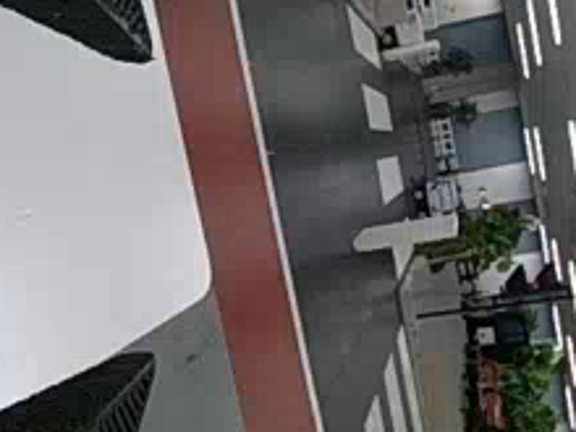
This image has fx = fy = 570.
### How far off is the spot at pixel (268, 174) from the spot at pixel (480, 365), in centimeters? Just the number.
817.6

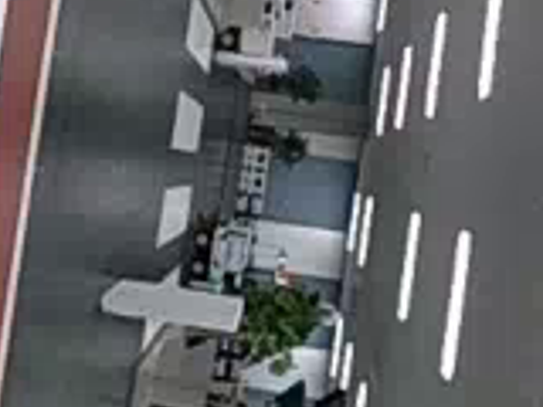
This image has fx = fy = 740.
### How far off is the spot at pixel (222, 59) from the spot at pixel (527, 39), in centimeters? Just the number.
437.0

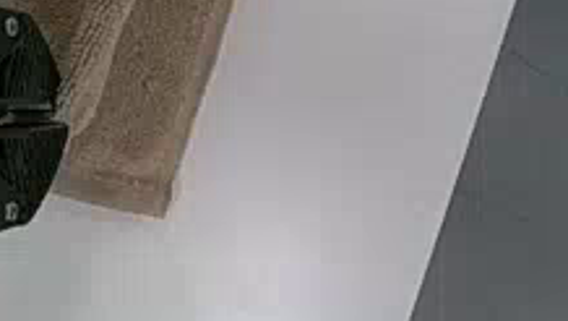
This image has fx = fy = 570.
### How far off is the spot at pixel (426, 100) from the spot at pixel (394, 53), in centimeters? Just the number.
3.7

